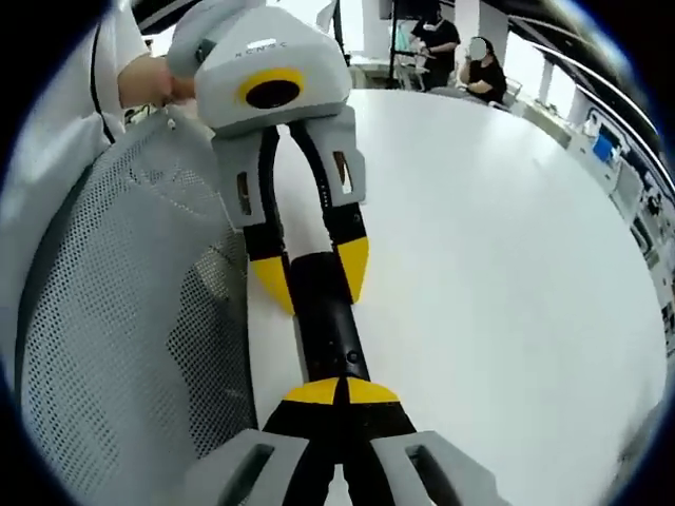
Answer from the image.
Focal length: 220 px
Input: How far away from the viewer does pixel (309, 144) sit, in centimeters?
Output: 11.4 cm
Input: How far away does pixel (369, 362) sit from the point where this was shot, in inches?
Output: 5.7 in
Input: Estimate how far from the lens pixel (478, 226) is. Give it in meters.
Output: 0.206 m
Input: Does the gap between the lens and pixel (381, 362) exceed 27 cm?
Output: no
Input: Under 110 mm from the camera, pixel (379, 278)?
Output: no
